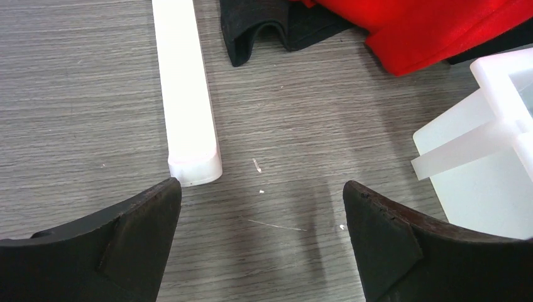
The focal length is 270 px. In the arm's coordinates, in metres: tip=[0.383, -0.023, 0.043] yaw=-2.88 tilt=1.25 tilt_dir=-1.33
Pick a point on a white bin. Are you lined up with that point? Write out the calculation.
White bin: pixel (474, 143)
Spot straight below the gripper: (260, 196)
Offset right in the picture ≈ 0.104 m
Offset up in the picture ≈ 0.015 m
Picture right, in the arm's axes = (cos(yaw), sin(yaw)) = (cos(-2.88), sin(-2.88)) = (-0.966, -0.259)
Picture up, in the arm's axes = (-sin(yaw), cos(yaw)) = (0.259, -0.966)
Move = offset right × picture right + offset up × picture up = 0.104 × (-0.966, -0.259) + 0.015 × (0.259, -0.966) = (-0.097, -0.041) m
Goal = tip + move = (0.383, -0.023) + (-0.097, -0.041) = (0.286, -0.064) m
Distance to move = √((-0.097)² + (-0.041)²) = 0.105 m
Lined up (within 0.02 m)? 0.105 ≥ 0.02, so no
